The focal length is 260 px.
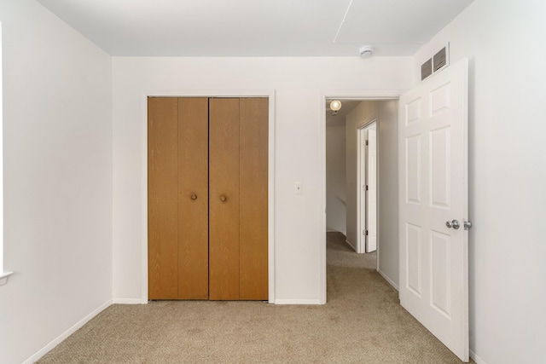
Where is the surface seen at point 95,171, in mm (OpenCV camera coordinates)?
(-1535, -88, 2225)

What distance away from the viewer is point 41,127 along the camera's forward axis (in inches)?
67.9

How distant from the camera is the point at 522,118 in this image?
4.50 feet

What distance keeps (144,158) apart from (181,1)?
1357 millimetres

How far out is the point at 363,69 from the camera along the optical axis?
242cm

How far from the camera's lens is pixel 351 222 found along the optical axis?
15.4 feet

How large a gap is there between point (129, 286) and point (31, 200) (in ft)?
3.96

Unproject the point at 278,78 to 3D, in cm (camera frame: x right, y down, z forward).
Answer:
(5, -98, 244)

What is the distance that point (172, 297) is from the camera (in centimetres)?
246

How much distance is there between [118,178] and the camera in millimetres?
2455

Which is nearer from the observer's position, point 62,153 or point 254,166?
point 62,153

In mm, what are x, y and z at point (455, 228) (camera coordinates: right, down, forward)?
(1193, 302, 1688)

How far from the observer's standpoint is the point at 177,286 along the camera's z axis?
8.06 feet

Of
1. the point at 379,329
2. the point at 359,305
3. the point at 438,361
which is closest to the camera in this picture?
the point at 438,361

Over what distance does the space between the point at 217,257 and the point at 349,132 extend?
3339 mm

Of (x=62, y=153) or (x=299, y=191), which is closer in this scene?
(x=62, y=153)

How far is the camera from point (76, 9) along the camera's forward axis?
69.8 inches

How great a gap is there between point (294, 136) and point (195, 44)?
3.85ft

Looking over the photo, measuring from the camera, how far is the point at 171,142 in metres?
2.44

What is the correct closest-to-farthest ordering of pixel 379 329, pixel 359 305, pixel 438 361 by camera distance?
pixel 438 361 → pixel 379 329 → pixel 359 305

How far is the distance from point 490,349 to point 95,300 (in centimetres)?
295

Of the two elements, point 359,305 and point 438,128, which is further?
point 359,305

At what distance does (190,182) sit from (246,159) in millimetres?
569
